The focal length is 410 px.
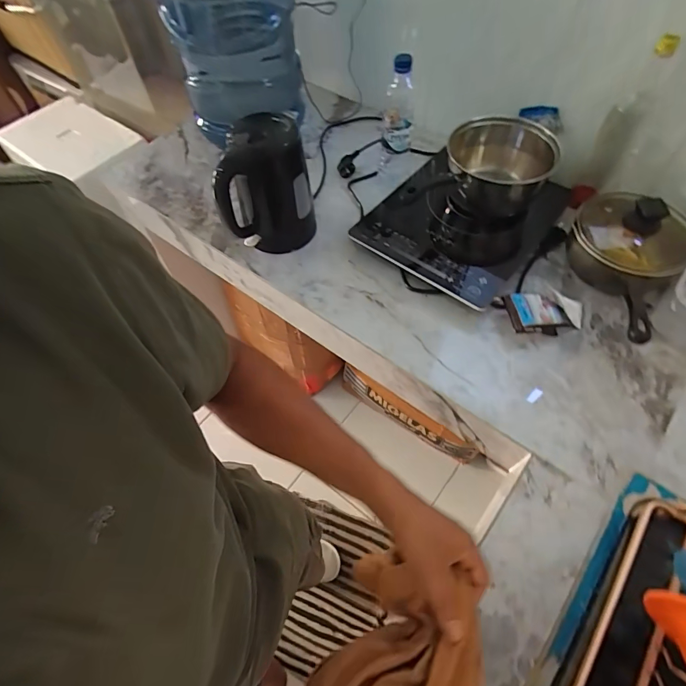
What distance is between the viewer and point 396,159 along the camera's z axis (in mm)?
866

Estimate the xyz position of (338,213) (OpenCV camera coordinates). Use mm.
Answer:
(-8, -261, 835)

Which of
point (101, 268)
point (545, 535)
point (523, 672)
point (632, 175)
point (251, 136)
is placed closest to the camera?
point (101, 268)

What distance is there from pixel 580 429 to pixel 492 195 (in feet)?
1.36

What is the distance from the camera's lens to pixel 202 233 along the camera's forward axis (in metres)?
0.79

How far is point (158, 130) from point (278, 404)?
948 mm

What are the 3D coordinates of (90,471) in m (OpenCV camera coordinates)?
(-0.125, 0.064, 0.199)

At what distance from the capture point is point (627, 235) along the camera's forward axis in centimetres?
75.3

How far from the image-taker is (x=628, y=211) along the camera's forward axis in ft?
2.32

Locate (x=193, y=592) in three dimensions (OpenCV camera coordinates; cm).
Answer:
(-10.4, 17.4, 27.9)

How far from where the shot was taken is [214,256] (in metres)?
0.81

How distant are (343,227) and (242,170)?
22.9 centimetres

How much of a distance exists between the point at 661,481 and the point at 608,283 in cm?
32.3

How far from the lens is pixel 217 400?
409 millimetres

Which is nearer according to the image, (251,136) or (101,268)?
(101,268)

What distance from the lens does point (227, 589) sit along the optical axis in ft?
1.11

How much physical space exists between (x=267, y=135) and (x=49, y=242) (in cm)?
55.2

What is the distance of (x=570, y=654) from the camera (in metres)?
0.46

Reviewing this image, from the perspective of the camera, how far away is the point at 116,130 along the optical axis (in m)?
1.01

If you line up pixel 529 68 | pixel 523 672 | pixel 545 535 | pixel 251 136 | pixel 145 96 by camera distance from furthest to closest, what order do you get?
1. pixel 529 68
2. pixel 145 96
3. pixel 251 136
4. pixel 545 535
5. pixel 523 672

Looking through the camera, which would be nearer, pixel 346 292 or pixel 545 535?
pixel 545 535

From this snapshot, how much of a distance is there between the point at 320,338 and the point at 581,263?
1.578 feet
